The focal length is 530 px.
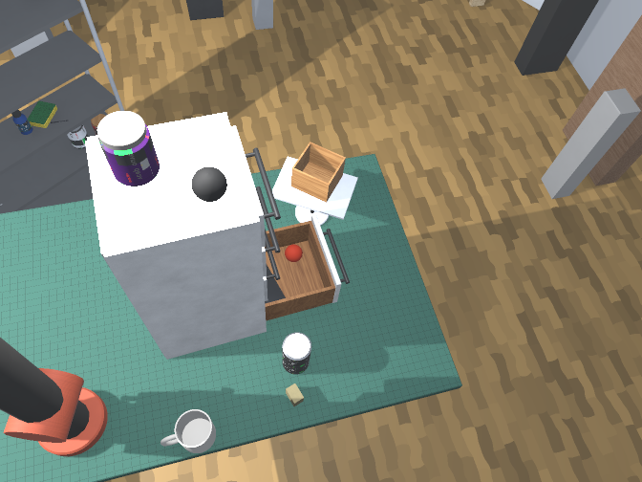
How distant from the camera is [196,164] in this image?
0.924m

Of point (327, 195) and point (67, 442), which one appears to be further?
point (327, 195)

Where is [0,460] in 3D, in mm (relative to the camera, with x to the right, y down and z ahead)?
(-687, 470, 1157)

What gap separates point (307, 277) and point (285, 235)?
12.4 centimetres

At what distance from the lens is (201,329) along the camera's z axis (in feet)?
3.912

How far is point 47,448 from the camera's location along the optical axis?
1.143 metres

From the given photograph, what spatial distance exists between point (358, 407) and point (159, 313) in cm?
52.3

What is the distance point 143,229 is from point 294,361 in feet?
1.623

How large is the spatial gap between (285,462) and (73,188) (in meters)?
1.552

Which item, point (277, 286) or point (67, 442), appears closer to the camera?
point (67, 442)

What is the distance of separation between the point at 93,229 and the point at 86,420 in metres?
0.517

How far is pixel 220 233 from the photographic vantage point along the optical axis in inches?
34.28

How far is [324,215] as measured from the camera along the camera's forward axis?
1.508 meters

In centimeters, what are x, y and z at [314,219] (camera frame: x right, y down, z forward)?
(-1.6, -5.5, 135.9)

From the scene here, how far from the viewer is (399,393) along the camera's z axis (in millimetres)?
1284

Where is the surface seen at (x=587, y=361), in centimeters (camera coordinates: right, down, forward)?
(114.1, 51.9, 226.3)

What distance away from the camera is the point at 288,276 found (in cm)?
139.7

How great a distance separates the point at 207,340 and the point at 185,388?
12.1cm

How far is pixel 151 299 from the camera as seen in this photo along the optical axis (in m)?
0.995

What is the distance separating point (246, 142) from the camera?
8.899ft
